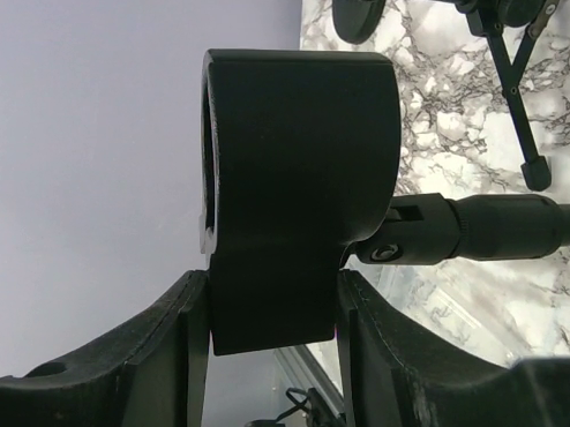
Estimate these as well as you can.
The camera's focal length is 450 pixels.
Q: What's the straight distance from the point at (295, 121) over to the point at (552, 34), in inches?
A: about 10.8in
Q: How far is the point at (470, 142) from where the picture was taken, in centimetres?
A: about 36.0cm
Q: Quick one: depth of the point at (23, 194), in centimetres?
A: about 67.7cm
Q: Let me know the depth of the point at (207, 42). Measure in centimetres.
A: about 70.5cm
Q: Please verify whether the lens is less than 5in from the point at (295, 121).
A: yes
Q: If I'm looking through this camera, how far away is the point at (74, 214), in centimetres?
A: about 70.5cm
